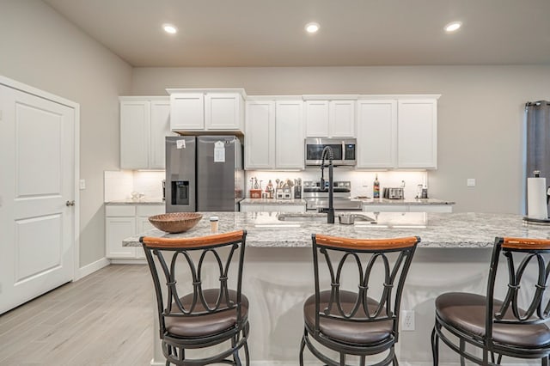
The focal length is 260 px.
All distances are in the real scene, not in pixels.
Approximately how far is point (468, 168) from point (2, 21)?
6.16 m

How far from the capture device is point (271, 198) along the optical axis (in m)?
4.26

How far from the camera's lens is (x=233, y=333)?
4.01 ft

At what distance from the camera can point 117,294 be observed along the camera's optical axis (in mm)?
2887

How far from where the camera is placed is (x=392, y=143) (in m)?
4.01

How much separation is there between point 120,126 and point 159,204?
146cm

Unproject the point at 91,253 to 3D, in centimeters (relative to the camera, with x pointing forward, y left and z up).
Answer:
(353, 246, -94)

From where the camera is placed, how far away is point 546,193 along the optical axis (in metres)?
1.99

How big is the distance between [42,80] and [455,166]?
576 centimetres

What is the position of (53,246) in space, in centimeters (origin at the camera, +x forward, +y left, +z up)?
(298, 250, -71)

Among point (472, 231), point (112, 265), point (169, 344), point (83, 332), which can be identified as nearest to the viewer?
point (169, 344)

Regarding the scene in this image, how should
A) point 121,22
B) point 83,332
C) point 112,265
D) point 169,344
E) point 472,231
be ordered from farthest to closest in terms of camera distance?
point 112,265 > point 121,22 > point 83,332 > point 472,231 > point 169,344

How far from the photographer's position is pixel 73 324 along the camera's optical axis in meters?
2.30

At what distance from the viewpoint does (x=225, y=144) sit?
3.60 meters

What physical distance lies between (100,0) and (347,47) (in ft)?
9.87

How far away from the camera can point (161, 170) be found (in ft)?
14.3

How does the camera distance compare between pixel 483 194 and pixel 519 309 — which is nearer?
pixel 519 309

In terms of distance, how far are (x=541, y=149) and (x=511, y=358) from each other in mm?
3937

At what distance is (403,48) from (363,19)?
1.06 m

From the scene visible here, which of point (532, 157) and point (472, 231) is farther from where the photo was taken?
point (532, 157)

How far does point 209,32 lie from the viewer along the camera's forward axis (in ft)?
10.9

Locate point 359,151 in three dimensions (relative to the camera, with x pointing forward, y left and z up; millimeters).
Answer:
(4039, -1299, 482)
